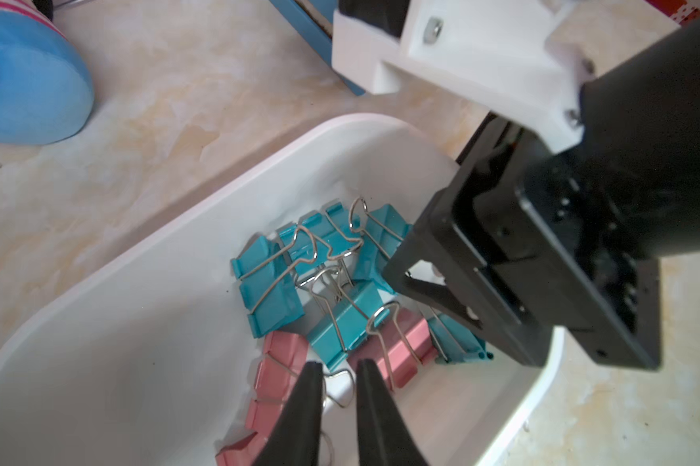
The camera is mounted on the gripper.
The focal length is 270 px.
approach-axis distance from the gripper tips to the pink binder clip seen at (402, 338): 0.048 m
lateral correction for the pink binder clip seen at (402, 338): right
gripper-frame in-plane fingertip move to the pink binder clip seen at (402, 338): right 0.038 m, down 0.036 m
